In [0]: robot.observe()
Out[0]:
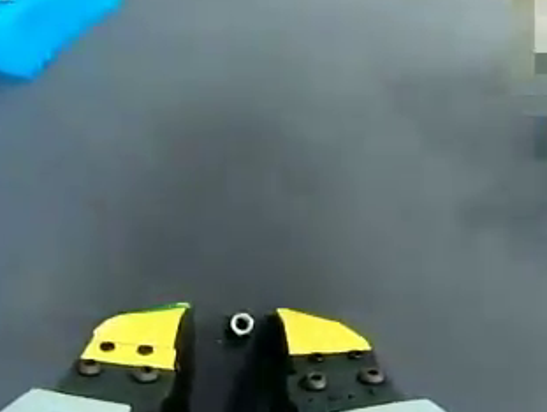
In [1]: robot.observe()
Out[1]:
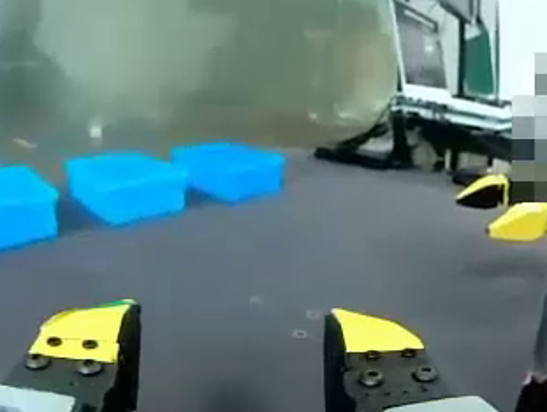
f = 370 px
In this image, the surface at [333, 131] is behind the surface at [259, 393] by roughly 95.4 centimeters.
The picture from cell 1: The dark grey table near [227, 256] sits 36.1 centimeters from the camera.
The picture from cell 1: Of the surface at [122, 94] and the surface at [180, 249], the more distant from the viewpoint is the surface at [122, 94].
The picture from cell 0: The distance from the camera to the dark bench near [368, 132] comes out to 18.8 centimeters.
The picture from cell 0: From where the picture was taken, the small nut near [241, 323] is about 12.7 centimeters away.
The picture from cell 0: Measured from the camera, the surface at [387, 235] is 15.5 centimeters away.
